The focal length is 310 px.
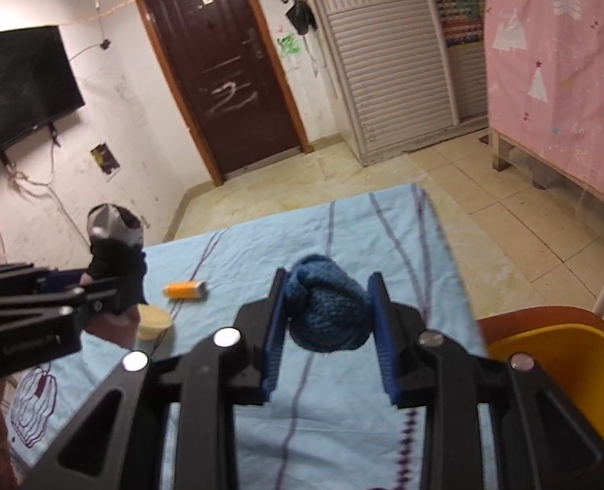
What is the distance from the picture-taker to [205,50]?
6.492ft

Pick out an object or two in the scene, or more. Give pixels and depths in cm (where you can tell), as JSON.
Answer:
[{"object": "brown door", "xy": [218, 69], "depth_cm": 208.9}, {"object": "yellow bin", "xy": [582, 373]}, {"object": "blue knitted ball", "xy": [328, 318], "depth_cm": 10.3}]

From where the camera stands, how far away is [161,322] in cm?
28.0

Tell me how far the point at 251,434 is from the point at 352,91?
186.9 cm

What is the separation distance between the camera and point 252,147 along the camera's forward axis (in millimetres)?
2507

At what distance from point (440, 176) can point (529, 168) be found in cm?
53.8

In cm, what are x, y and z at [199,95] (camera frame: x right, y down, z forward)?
(-85.7, -118.2, 219.2)

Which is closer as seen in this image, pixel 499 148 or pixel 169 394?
pixel 169 394

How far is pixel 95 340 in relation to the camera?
31.4 centimetres

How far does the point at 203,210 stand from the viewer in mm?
2355

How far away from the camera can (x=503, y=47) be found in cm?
95.9

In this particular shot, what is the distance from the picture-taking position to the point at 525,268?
967 millimetres

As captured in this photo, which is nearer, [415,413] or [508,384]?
[508,384]

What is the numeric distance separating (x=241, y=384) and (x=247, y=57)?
2509 mm

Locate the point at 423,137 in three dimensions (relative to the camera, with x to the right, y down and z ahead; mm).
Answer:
(820, -723, 1880)

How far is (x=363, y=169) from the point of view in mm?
1996

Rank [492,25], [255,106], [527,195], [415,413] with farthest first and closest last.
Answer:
[255,106] → [527,195] → [492,25] → [415,413]

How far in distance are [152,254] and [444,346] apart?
0.44 meters
